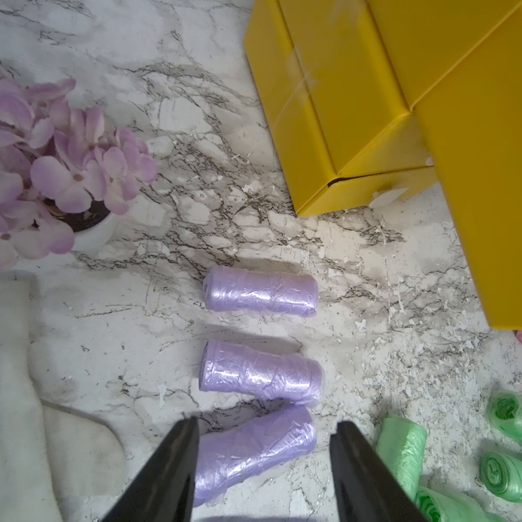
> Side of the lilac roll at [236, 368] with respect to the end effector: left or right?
left
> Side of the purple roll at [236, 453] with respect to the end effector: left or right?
left
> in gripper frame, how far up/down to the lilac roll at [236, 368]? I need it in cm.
down by 7.8 centimeters
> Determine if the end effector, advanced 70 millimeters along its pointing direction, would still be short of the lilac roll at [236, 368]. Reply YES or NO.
YES
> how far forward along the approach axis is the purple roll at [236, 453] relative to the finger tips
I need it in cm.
6.9 centimeters
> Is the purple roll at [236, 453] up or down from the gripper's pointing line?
down
